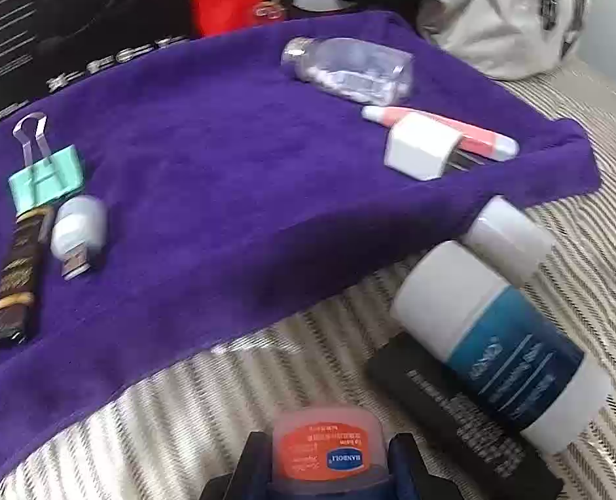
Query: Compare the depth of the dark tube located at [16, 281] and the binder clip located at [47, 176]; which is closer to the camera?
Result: dark tube
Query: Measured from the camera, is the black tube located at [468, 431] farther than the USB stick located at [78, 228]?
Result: no
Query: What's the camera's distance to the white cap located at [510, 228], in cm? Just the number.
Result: 14.7
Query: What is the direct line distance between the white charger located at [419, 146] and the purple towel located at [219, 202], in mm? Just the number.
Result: 95
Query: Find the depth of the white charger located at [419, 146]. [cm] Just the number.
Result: 18.0
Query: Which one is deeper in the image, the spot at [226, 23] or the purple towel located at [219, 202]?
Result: spot at [226, 23]
